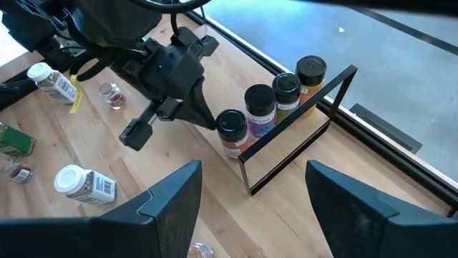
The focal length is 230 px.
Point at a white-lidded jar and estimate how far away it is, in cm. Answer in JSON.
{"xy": [84, 185], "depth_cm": 37.5}
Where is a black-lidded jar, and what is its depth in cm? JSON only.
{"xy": [231, 119], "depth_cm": 32.9}
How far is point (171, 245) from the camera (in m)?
0.069
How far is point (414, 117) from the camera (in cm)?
128.1
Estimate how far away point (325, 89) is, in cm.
29.7
